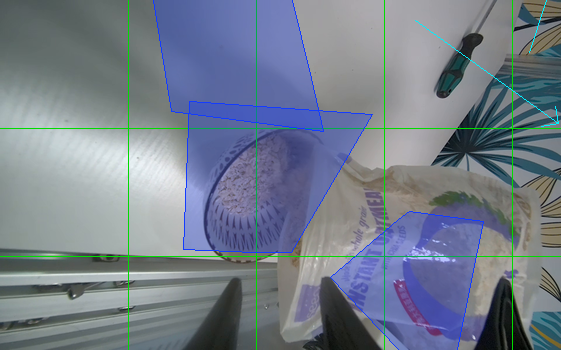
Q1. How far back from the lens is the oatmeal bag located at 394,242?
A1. 11.9 cm

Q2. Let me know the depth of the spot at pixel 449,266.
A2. 12.4 cm

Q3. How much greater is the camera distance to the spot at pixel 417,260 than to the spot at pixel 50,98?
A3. 2.3 cm

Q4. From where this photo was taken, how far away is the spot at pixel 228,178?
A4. 16.2 cm

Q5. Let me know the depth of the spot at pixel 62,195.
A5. 12.1 cm

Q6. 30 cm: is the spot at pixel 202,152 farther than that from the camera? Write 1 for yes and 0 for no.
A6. 0

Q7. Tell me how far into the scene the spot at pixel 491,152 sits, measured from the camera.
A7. 56.0 cm

